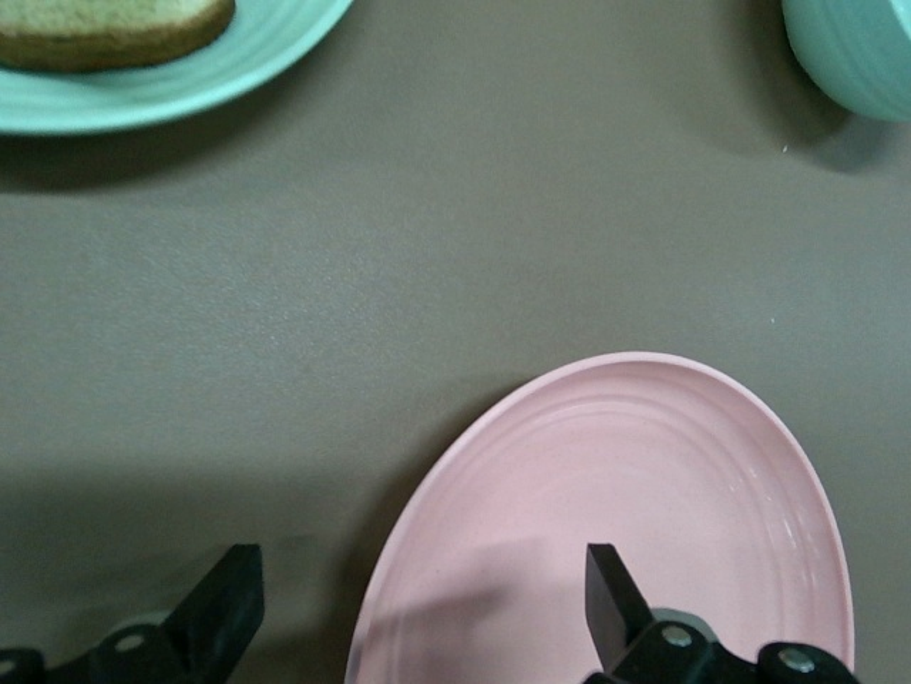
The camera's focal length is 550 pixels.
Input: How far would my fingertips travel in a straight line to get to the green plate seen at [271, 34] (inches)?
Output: About 6.3 inches.
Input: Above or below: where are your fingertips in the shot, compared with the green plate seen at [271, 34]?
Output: Below.
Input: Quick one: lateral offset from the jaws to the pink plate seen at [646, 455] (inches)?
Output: 3.1 inches to the right.
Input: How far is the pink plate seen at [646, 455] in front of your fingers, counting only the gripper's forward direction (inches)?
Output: About 1.7 inches.
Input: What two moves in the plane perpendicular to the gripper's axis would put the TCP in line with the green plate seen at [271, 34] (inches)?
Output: 1.8 inches to the left / 6.0 inches up.
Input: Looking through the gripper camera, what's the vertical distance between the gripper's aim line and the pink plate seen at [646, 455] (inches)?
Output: 0.7 inches up.
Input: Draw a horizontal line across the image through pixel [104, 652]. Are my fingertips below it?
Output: No.
